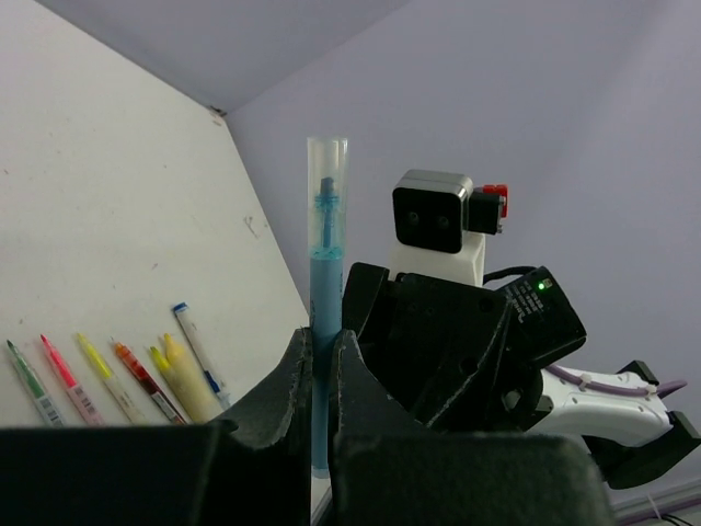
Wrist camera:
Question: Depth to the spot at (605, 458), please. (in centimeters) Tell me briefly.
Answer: 43.3 cm or so.

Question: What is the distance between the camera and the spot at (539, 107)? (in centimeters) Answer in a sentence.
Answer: I'd say 79.3 cm.

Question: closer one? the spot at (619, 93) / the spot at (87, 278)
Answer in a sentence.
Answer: Pretty sure it's the spot at (87, 278).

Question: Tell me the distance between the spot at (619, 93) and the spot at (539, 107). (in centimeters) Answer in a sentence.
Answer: That's roughly 13.5 cm.

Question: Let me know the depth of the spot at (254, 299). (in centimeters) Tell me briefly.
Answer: Estimated at 66.6 cm.

